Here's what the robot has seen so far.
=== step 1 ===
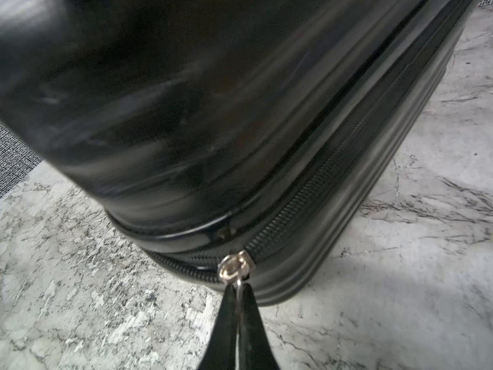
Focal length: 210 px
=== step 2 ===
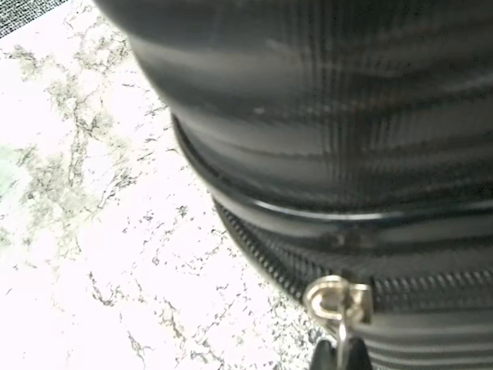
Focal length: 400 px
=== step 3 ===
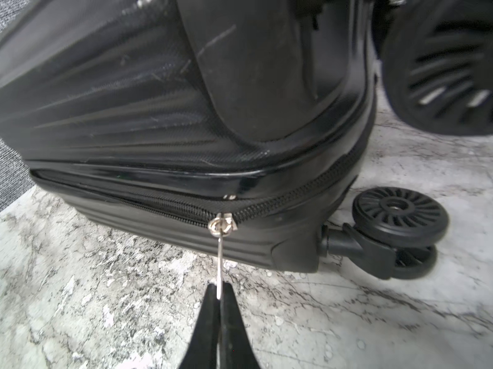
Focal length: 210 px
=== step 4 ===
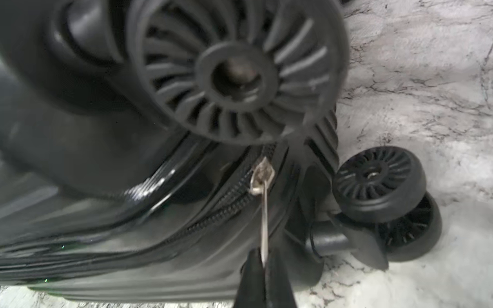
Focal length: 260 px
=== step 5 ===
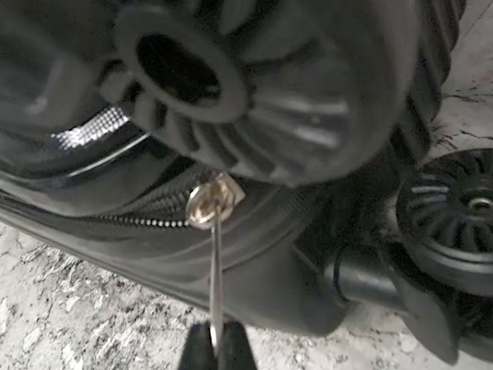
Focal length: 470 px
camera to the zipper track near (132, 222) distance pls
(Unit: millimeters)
132
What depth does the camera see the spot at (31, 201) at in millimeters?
133
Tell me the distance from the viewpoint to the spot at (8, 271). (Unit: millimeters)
369
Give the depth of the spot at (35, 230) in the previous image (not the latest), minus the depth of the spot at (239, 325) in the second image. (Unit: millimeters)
-127
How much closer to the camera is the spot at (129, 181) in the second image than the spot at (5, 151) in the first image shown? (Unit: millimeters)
160
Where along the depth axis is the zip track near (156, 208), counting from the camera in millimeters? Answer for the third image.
126
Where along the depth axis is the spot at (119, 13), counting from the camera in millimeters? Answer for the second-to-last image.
60
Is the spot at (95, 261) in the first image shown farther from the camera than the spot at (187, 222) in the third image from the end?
yes
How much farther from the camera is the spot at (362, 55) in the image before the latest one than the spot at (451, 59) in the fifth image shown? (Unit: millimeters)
41
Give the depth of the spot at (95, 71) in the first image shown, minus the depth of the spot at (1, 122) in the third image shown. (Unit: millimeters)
-92
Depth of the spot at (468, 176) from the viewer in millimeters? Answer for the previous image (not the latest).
160
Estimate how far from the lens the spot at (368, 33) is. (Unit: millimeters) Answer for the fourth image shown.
298
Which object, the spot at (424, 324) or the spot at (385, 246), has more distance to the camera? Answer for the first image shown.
spot at (385, 246)
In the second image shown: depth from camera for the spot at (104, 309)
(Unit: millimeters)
277
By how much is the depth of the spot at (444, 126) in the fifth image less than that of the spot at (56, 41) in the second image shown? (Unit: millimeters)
306
